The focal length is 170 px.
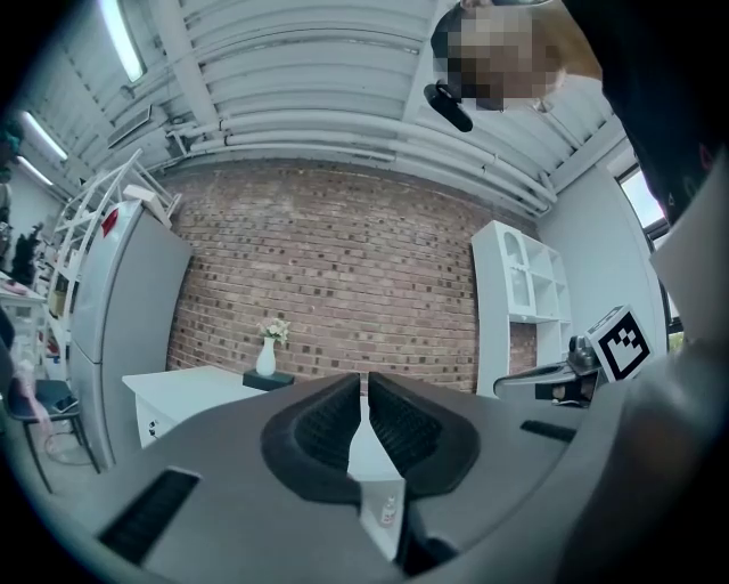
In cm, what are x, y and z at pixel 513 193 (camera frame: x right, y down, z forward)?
(162.0, -107.2, 139.3)

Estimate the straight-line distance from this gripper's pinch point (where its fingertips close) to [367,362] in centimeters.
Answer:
98.2

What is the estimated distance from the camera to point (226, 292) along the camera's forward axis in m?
1.003

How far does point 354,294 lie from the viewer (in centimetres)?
111.5

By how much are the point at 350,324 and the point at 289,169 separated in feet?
5.020

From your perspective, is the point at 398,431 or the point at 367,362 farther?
the point at 367,362

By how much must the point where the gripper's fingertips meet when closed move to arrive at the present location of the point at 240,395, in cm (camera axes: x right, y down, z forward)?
(-58.0, 42.7, 50.8)

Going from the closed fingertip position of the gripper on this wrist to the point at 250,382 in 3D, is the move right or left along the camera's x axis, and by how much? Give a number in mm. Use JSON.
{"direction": "left", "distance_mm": 617}

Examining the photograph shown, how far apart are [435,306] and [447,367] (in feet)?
1.440

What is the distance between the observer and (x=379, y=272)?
3.880ft

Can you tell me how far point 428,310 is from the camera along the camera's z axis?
1153 mm

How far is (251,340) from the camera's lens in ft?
3.122

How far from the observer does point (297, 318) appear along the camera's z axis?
1.027 meters

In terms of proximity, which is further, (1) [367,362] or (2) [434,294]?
(2) [434,294]

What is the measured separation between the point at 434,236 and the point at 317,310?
3.556 ft

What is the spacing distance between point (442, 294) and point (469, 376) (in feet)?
2.110

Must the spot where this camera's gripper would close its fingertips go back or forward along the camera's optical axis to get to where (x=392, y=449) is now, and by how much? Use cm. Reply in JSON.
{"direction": "back", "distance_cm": 4.0}

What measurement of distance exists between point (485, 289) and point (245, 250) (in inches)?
69.82

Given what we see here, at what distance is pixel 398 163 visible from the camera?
1.400m

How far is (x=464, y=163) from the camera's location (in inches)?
49.88

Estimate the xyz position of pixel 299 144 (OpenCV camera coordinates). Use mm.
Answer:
(-598, -1324, 1219)

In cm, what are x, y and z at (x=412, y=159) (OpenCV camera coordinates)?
(44.3, -123.1, 134.7)

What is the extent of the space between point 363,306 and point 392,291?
22.2 cm

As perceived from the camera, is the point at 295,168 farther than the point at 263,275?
Yes

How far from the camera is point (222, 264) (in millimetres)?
1048

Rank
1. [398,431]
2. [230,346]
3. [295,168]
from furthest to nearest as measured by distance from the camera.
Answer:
[295,168]
[230,346]
[398,431]

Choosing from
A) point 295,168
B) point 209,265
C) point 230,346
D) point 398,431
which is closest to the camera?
point 398,431
